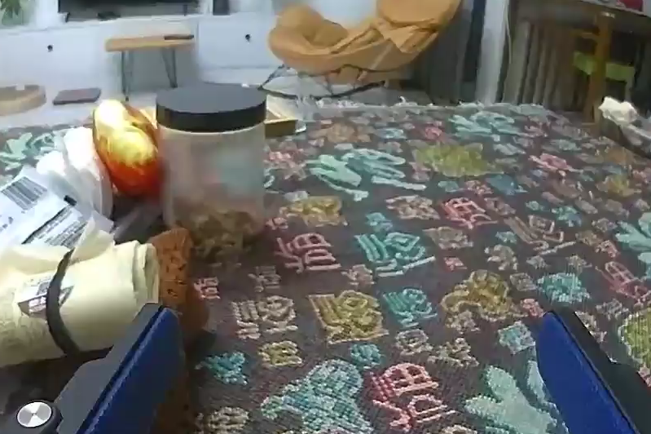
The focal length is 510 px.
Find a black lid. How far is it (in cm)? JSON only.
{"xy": [208, 106], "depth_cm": 34.9}
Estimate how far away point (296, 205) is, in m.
0.47
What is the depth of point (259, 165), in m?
0.38
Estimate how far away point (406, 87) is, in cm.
288.8
